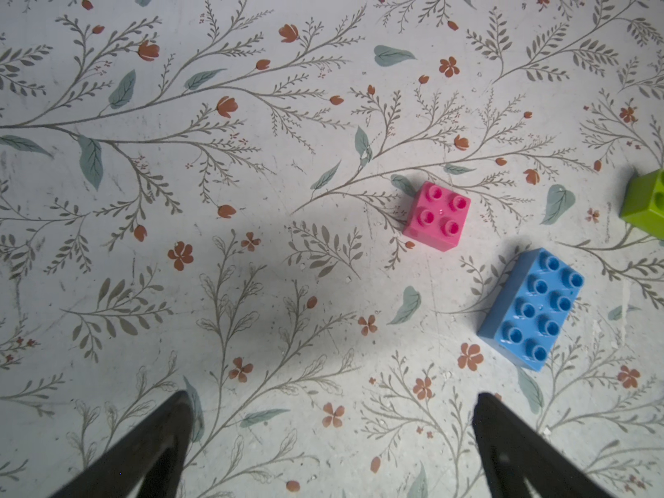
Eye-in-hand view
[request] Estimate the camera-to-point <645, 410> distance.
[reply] Depth: 17.3 centimetres.
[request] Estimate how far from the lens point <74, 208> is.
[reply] Estimated at 19.1 centimetres.
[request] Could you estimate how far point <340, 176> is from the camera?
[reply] Roughly 19.8 centimetres from the viewpoint.
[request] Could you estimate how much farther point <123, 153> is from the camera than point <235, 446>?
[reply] It's 3.2 centimetres farther away.
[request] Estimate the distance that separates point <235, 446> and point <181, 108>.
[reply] Somewhere around 21.6 centimetres.
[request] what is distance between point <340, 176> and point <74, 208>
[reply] ~18.0 centimetres
